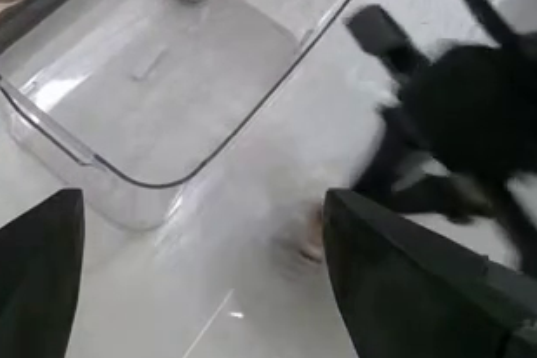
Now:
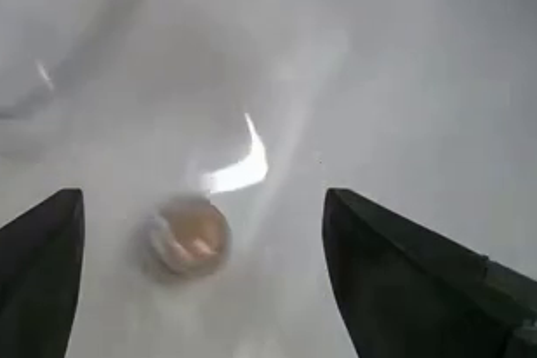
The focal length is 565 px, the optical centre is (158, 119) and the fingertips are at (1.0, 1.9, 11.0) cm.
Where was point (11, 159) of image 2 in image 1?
[130, 231]
